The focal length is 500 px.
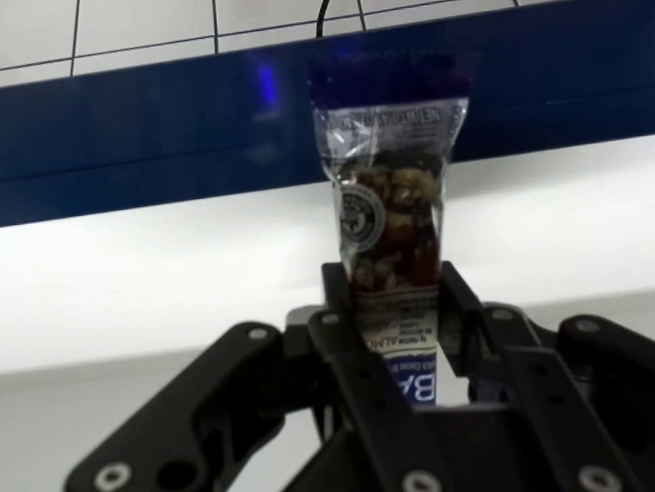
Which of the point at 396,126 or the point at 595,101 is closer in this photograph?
the point at 396,126

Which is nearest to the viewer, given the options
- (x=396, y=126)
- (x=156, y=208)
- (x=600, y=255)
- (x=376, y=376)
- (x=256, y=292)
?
(x=376, y=376)

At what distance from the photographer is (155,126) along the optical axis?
20.4 cm

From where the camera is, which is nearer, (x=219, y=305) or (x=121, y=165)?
(x=121, y=165)

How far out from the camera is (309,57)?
0.215 metres

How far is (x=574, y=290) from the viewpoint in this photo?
393 millimetres

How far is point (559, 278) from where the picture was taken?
362 millimetres

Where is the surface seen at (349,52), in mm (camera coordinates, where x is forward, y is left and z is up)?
(216, -9, 84)

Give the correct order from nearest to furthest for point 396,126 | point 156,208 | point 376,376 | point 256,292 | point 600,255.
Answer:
point 376,376 → point 396,126 → point 156,208 → point 256,292 → point 600,255

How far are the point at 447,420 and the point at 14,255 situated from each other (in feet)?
0.661

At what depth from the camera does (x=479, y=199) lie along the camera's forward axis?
0.232 meters

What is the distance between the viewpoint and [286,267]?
0.265 metres

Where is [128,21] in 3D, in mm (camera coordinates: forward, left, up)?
(695, 286, 322)

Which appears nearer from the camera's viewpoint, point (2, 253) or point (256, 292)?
point (2, 253)

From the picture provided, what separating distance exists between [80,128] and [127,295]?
10.4 centimetres

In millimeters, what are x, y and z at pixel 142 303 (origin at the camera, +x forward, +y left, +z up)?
(289, 110, -34)

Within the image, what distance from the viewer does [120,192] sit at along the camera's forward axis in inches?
7.60

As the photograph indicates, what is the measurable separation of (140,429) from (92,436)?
43.8 centimetres

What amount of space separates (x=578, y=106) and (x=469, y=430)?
0.520 feet

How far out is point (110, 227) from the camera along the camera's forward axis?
7.96 inches

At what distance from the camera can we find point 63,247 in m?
0.212

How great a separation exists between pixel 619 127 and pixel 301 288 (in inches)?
6.93

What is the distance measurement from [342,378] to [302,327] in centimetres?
3.9
